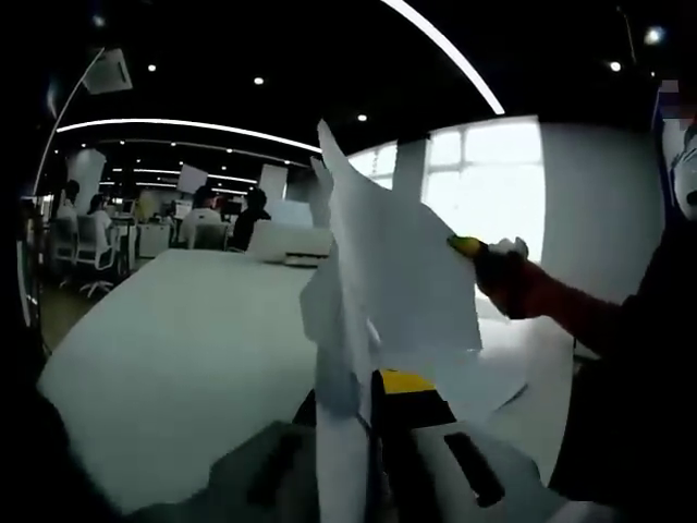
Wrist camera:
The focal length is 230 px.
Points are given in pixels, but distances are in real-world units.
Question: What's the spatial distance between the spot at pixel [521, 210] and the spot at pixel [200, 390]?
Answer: 272.0 centimeters

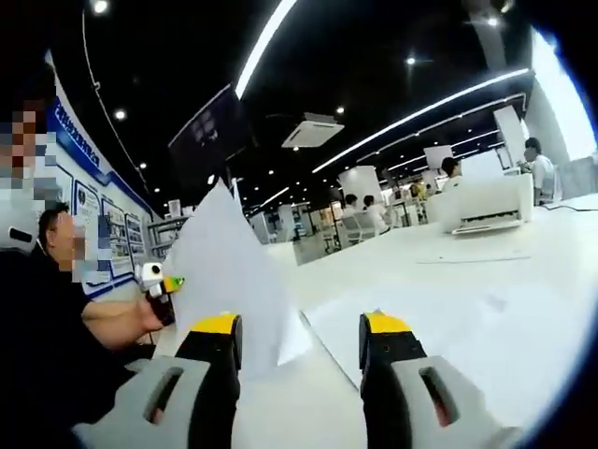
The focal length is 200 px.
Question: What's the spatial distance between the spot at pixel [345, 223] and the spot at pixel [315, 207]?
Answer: 174.1 centimeters

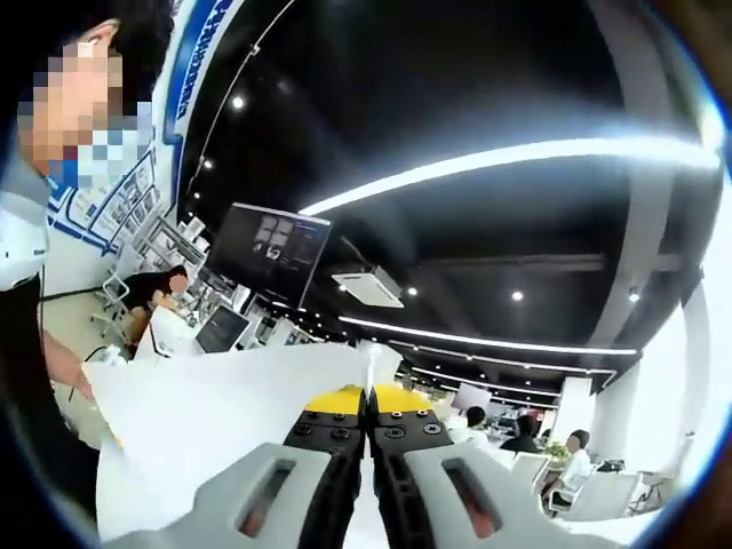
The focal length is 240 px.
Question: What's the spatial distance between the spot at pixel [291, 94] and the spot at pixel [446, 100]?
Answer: 143.1 centimeters

